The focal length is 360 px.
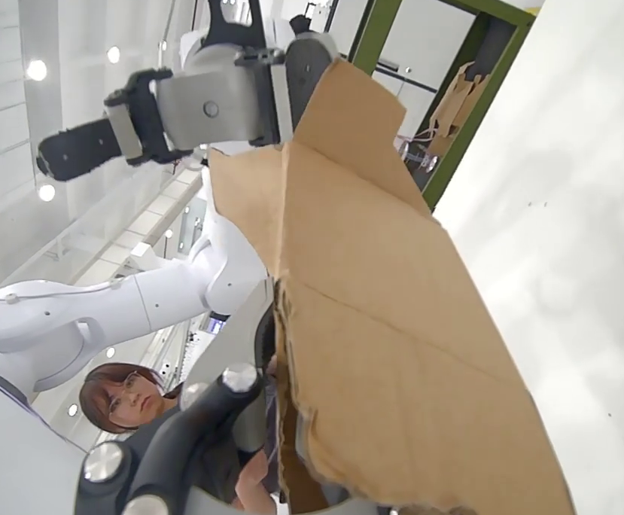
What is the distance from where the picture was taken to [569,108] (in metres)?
0.341

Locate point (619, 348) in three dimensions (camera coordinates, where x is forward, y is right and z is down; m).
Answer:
(0.237, 0.212, 0.062)

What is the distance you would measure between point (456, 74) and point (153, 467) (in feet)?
3.898

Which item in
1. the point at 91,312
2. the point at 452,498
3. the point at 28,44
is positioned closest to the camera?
the point at 452,498

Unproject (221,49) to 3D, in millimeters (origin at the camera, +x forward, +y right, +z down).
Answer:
(222, -57, -131)

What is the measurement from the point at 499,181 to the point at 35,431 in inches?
22.15

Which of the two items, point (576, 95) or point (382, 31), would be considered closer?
point (576, 95)

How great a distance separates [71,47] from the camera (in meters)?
4.276

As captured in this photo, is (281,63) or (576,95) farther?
(576,95)

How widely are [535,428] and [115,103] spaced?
0.206m

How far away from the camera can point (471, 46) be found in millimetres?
909

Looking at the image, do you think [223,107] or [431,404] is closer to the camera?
[431,404]

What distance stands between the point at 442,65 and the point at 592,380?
1014 mm

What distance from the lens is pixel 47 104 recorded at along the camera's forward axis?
4.265 meters

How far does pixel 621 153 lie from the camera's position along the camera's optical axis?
0.899ft

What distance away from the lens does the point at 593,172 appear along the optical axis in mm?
296

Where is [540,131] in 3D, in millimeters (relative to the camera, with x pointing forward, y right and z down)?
(375, 238, -133)

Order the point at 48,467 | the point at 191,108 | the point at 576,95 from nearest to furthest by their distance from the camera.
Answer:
the point at 191,108
the point at 48,467
the point at 576,95

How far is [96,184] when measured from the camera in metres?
5.448

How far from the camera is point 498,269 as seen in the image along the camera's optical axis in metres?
0.387

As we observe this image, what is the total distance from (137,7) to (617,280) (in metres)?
6.795

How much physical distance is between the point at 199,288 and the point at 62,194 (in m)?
5.694

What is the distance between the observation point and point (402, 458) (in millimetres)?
65
